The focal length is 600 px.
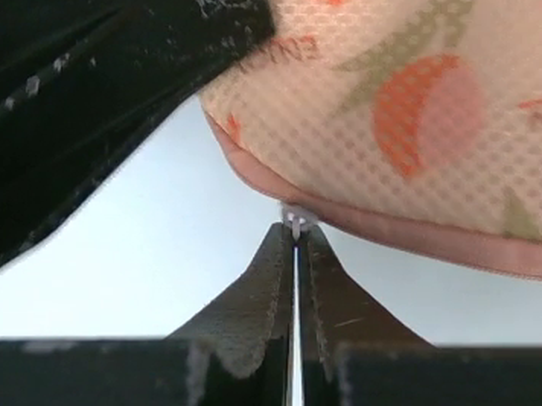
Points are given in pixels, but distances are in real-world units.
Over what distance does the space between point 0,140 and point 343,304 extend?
0.068 metres

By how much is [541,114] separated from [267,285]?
67 millimetres

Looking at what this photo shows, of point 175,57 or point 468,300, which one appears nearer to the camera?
point 175,57

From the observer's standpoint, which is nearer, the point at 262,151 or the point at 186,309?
the point at 262,151

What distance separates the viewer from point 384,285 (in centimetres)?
18.6

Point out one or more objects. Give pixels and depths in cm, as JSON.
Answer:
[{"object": "laundry bag", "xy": [494, 29], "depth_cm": 12.0}]

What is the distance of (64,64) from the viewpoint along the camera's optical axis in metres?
0.112

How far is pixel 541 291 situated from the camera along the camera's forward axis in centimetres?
16.9

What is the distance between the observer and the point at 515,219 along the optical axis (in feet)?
0.402

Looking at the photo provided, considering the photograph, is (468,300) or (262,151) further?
(468,300)

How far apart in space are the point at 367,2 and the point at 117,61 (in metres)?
0.055

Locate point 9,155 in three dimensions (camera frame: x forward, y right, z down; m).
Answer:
(0.112, -0.048, -0.009)

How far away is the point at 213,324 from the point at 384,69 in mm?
73

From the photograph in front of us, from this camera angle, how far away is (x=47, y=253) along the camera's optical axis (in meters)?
0.231

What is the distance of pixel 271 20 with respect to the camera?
0.137 meters

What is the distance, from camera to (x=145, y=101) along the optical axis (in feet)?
0.409

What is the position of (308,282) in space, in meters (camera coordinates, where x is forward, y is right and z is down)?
(0.104, 0.007, 0.014)

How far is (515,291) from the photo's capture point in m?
0.172
